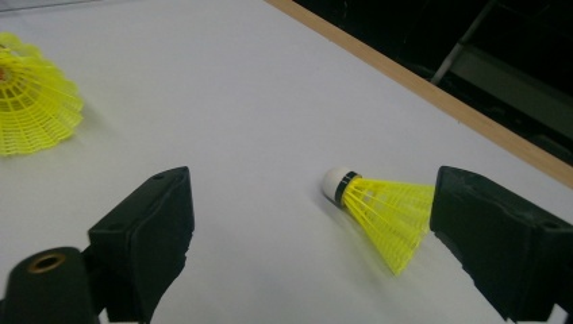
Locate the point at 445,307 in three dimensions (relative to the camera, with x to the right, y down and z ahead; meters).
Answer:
(0.104, 0.095, 0.190)

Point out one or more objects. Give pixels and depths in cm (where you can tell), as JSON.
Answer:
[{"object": "wooden strip", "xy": [433, 95]}, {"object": "mid-table shuttlecock", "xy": [34, 101], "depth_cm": 20.5}]

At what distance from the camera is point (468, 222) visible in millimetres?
81

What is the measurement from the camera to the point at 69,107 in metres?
0.200

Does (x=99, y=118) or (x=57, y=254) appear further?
(x=99, y=118)

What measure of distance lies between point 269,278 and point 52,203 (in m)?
0.137

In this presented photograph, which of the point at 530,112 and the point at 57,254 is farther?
the point at 530,112

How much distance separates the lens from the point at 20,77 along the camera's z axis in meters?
0.200

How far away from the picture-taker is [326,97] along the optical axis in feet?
1.032

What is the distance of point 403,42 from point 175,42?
1.686 metres

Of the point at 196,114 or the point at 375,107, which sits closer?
the point at 196,114

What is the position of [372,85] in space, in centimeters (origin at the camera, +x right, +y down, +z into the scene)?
(10.4, -9.2, 35.5)

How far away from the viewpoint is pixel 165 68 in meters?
0.283

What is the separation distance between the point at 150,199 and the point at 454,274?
217mm

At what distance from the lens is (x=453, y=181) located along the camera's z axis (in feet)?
0.286

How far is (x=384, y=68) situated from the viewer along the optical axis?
1.400 ft

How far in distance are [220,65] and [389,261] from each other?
0.800ft

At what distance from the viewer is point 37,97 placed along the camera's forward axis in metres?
0.204
